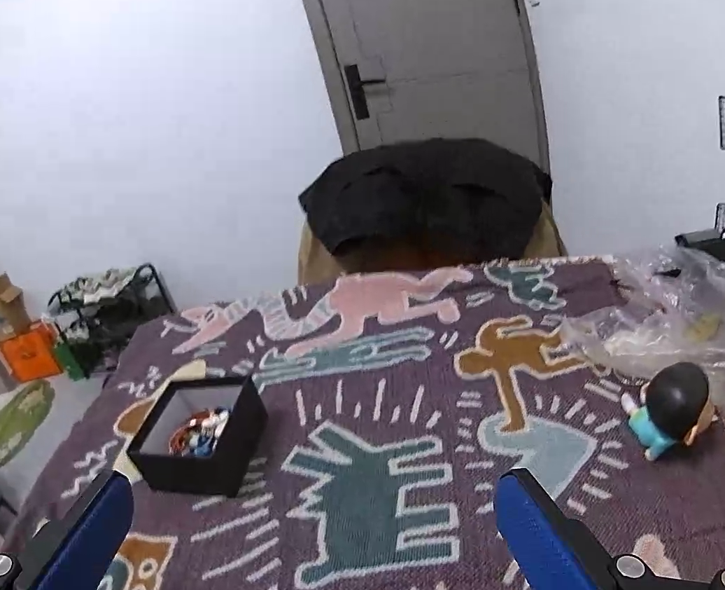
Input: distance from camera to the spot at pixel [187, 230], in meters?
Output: Around 1.908 meters.
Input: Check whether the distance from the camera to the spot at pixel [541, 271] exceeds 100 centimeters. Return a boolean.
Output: False
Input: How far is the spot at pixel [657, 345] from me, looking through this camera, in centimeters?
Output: Roughly 33.5 centimeters from the viewpoint.
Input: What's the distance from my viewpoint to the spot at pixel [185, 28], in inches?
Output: That's 57.9 inches.
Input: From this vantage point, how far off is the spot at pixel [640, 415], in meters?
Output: Maybe 0.327 meters.
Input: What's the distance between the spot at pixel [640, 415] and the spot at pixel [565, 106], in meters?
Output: Looks like 1.477 meters.
